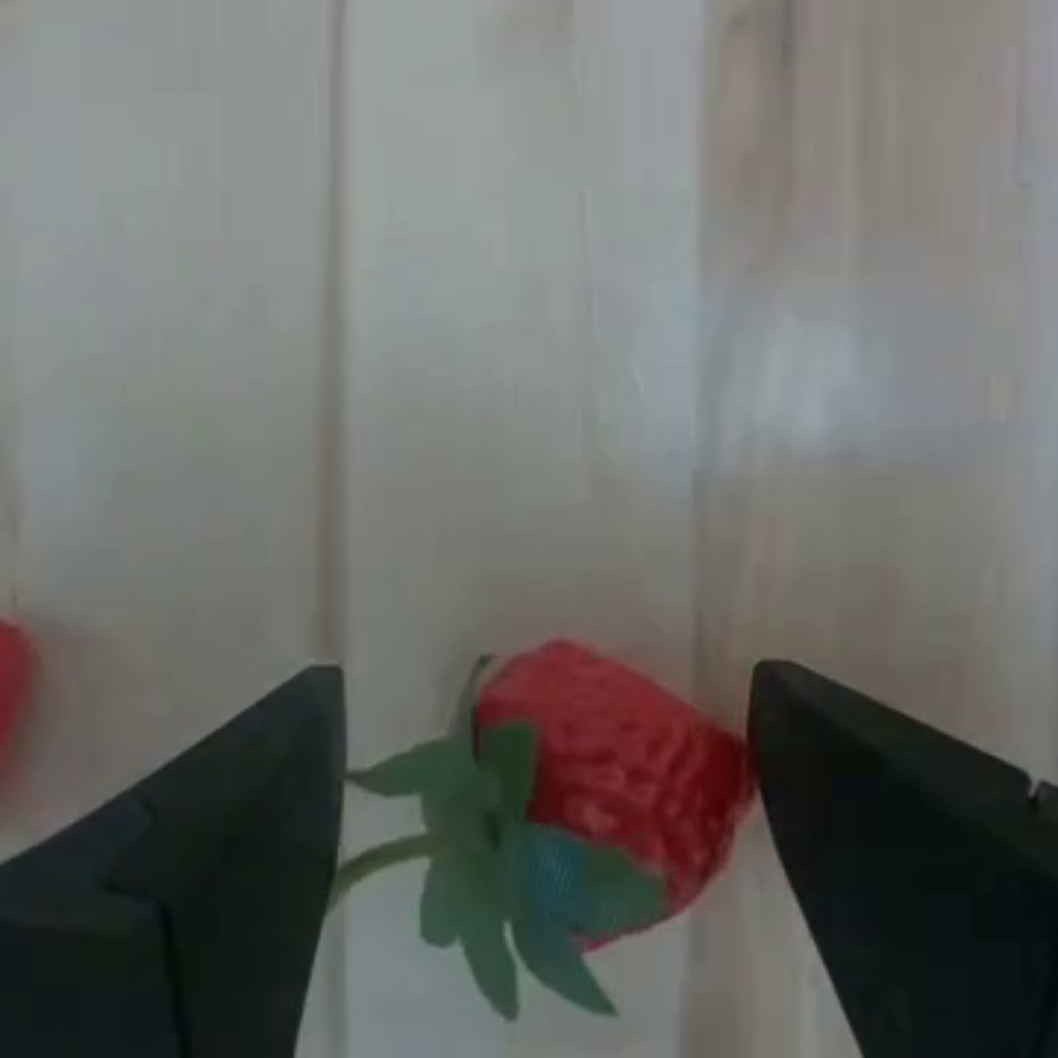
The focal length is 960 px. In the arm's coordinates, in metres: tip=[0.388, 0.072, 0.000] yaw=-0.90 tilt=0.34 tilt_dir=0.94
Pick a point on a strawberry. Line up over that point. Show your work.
Strawberry: at (583, 789)
Spot straight below the gripper: (552, 697)
Gap right in the image: about 0.002 m
Gap up in the image: about -0.008 m
Image right, in the arm's axes = (cos(yaw), sin(yaw)) = (cos(-0.90), sin(-0.90)) = (0.622, -0.783)
Image up, in the arm's axes = (-sin(yaw), cos(yaw)) = (0.783, 0.622)
Move = gap right * image right + gap up * image up = 0.002 * (0.622, -0.783) + (-0.008) * (0.783, 0.622) = (-0.005, -0.007) m
Goal = tip + move = (0.388, 0.072) + (-0.005, -0.007) = (0.383, 0.065) m
Length of the move = sqrt((-0.005)^2 + (-0.007)^2) = 0.009 m
Lined up before moving (within 0.02 m)? 0.009 < 0.02, so yes
